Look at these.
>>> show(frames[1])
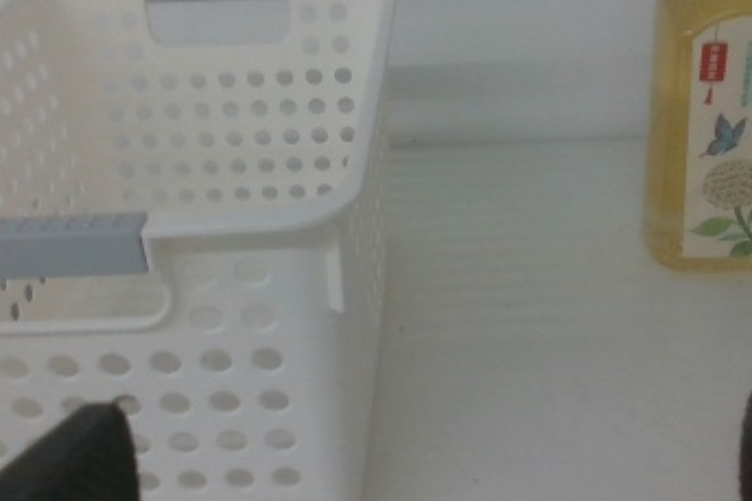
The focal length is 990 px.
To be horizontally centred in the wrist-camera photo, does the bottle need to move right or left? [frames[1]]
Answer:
left
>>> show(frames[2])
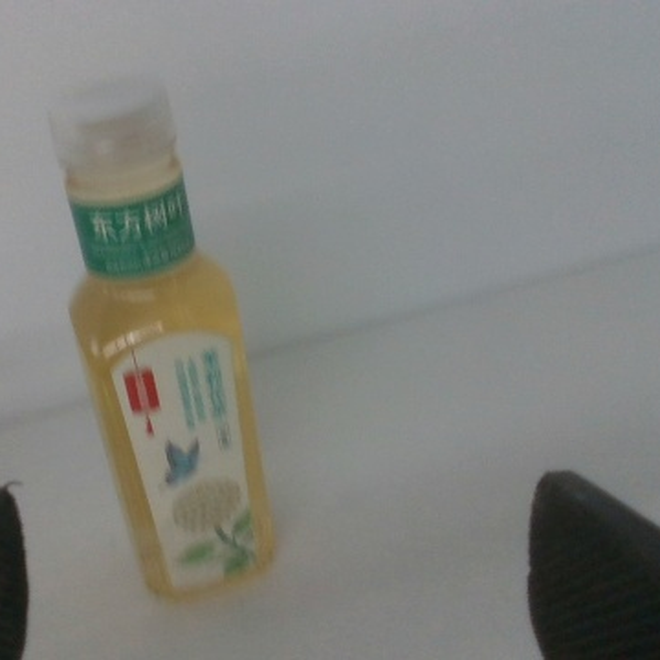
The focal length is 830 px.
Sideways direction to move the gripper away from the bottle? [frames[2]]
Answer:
right
